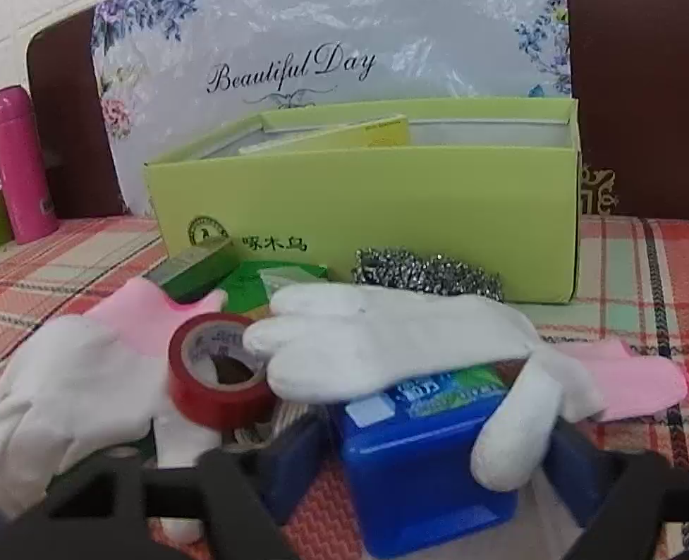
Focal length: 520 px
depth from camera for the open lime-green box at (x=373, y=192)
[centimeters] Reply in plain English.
The open lime-green box at (x=373, y=192) has a depth from the camera of 27.7 cm.
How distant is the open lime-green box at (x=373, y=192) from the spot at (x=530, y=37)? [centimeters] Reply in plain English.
The vector from the spot at (x=530, y=37) to the open lime-green box at (x=373, y=192) has a length of 19.6 cm.
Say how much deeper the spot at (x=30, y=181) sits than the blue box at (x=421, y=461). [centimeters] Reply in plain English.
Along the optical axis, the spot at (x=30, y=181) is offset behind the blue box at (x=421, y=461) by 44.0 cm.
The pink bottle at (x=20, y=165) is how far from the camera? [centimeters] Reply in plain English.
The camera is separated from the pink bottle at (x=20, y=165) by 55.3 cm.
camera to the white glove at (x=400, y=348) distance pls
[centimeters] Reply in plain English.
The distance between the lens and the white glove at (x=400, y=348) is 14.8 cm.
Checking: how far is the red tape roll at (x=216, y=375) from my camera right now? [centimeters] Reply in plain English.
From the lens, the red tape roll at (x=216, y=375) is about 19.9 cm away.
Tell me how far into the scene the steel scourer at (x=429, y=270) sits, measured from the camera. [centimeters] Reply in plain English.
In this image, the depth of the steel scourer at (x=429, y=270) is roughly 25.2 cm.
